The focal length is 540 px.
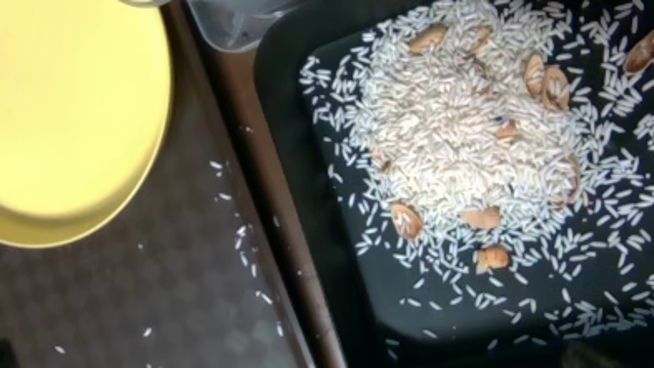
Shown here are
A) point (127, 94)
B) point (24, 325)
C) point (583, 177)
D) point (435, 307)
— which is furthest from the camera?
point (24, 325)

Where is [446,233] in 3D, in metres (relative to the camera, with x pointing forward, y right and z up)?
(0.261, 0.056, -0.024)

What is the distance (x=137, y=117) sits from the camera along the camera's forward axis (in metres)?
0.287

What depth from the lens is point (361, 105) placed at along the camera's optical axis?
10.35 inches

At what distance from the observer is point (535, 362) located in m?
0.256

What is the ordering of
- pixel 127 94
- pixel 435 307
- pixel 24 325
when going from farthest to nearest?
pixel 24 325 > pixel 127 94 > pixel 435 307

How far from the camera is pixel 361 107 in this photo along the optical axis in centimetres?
26.3

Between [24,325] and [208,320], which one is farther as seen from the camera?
[24,325]

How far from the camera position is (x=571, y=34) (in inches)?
9.49

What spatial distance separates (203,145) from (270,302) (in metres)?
0.090

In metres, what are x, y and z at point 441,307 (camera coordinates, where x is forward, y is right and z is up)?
(0.266, 0.055, -0.060)

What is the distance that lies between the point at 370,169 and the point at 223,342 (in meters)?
0.125

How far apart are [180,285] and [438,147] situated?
0.512 ft

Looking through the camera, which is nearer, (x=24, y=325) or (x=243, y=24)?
(x=243, y=24)

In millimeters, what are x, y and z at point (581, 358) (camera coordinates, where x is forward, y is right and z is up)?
(91, 41, -29)

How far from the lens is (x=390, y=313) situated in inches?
10.68

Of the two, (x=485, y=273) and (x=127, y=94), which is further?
(x=127, y=94)

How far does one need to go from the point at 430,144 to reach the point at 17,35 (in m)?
0.240

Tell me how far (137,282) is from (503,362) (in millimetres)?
197

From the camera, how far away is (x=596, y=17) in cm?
23.9

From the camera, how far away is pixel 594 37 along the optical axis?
0.786ft

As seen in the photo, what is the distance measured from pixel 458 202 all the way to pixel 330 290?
73mm

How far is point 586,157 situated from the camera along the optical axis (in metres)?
0.245
